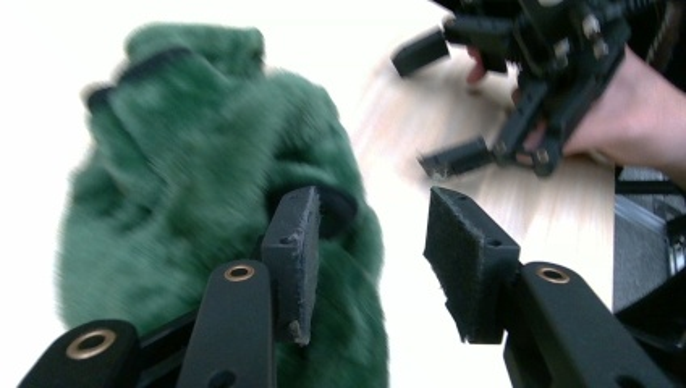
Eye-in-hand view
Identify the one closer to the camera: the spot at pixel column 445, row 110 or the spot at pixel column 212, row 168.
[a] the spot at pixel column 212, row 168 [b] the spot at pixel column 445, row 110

a

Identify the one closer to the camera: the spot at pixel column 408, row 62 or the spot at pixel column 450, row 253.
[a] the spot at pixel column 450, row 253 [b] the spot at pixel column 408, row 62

a

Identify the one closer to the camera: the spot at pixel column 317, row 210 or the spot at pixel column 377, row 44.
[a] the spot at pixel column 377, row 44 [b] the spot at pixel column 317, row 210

b

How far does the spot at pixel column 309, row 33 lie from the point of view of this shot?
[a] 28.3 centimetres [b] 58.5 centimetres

a

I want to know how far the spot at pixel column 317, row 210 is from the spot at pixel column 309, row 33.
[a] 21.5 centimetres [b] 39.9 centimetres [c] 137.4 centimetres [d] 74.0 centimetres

a

